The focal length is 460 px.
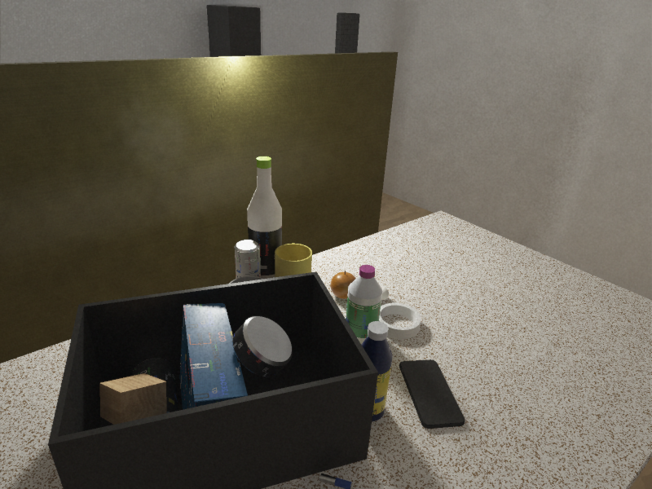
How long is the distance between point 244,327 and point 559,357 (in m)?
0.635

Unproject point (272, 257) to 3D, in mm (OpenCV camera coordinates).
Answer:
(-119, 30, 1021)

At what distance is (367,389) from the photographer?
0.604m

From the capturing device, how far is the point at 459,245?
1299 millimetres

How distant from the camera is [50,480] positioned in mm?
623

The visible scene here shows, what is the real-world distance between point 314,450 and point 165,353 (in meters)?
0.313

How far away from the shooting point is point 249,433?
56.9cm

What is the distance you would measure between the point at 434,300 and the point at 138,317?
25.01 inches

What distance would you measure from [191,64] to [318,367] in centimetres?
77.0

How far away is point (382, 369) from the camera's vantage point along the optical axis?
687mm

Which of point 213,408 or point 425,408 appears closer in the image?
point 213,408

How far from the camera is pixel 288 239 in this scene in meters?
1.519

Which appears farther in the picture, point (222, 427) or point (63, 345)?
point (63, 345)

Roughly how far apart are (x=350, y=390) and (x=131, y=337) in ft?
1.242

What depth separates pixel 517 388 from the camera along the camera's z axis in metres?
0.816

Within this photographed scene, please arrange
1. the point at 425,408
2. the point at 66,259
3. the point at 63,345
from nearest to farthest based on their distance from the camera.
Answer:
the point at 425,408 → the point at 63,345 → the point at 66,259

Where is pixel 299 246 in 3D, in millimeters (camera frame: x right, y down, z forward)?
(-60, 5, 1028)

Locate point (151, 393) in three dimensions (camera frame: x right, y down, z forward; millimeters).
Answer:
(-230, 196, 604)

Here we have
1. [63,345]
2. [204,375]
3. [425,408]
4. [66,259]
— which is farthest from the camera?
[66,259]

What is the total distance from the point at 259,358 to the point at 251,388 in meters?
0.195

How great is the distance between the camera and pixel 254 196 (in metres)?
0.973

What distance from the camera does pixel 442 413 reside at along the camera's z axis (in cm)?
74.7

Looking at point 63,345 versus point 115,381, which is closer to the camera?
point 115,381
